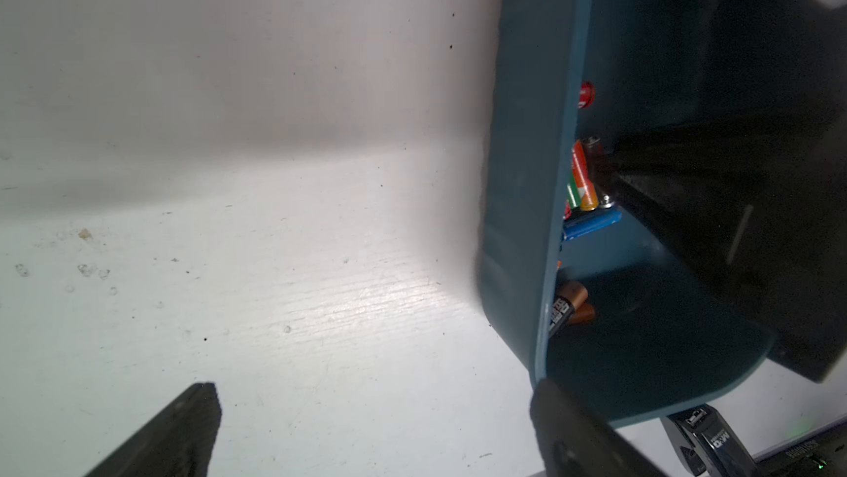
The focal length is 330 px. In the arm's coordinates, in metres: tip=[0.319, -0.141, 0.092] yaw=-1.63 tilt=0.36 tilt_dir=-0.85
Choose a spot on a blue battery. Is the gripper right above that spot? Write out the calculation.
Blue battery: pixel (601, 218)
Spot straight below the gripper: (338, 278)
Offset right in the image ≈ 0.155 m
Offset up in the image ≈ 0.022 m
Image right, in the arm's axes = (cos(yaw), sin(yaw)) = (cos(-1.63), sin(-1.63)) = (-0.059, -0.998)
Image up, in the arm's axes = (-sin(yaw), cos(yaw)) = (0.998, -0.059)
Move = offset right × image right + offset up × image up = 0.155 × (-0.059, -0.998) + 0.022 × (0.998, -0.059) = (0.013, -0.156) m
Goal = tip + move = (0.319, -0.141) + (0.013, -0.156) = (0.332, -0.297) m
Distance to move = √(0.013² + (-0.156)²) = 0.157 m
Lined up (within 0.02 m)? 0.157 ≥ 0.02, so no
